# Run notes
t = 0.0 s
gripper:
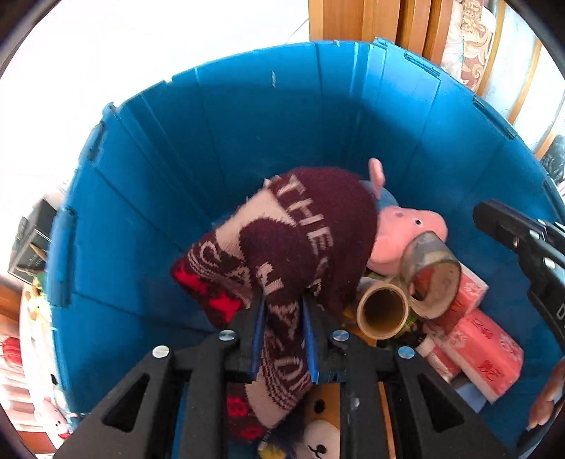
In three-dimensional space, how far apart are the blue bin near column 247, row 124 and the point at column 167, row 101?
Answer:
The distance of the blue bin near column 247, row 124 from the point at column 167, row 101 is about 10.6 centimeters.
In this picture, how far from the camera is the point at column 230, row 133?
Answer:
Along the camera's viewing axis, the point at column 230, row 133 is 25.0 centimeters out.
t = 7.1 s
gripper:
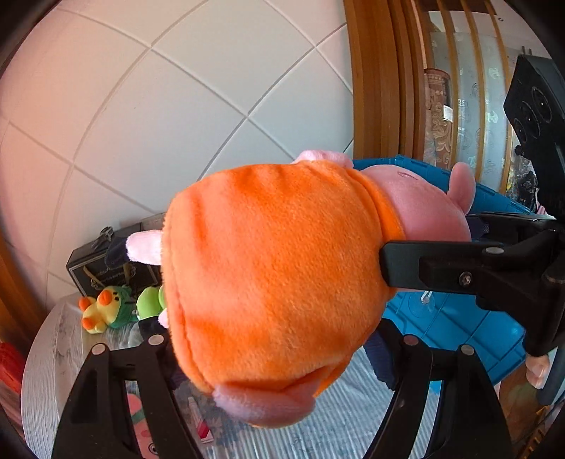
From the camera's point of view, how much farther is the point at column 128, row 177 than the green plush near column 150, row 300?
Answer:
Relative to the camera, the point at column 128, row 177 is deeper than the green plush near column 150, row 300 by 16.0 centimeters.
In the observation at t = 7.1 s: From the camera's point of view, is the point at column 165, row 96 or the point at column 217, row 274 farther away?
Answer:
Of the two, the point at column 217, row 274 and the point at column 165, row 96, the farther is the point at column 165, row 96.
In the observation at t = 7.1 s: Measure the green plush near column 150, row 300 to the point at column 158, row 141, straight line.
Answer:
Measured in 3D, the distance from the green plush near column 150, row 300 to the point at column 158, row 141 is 47.1 centimeters.
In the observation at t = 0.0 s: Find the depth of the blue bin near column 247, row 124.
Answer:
The picture puts the blue bin near column 247, row 124 at a depth of 24.6 centimeters.
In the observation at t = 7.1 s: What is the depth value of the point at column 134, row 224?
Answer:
The distance from the camera to the point at column 134, row 224 comes out to 58.8 centimeters.
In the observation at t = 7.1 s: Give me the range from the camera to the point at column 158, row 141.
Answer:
The distance between the lens and the point at column 158, row 141 is 54.3 centimeters.
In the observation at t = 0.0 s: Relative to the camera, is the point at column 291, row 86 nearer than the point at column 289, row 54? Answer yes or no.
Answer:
No.
